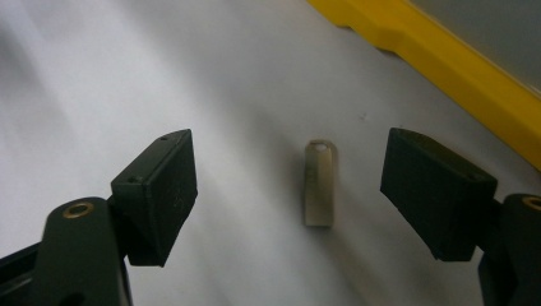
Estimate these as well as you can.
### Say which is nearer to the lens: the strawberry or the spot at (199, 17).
I can't find the strawberry in this picture.

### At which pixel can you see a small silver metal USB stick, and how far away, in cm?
(319, 185), 12 cm

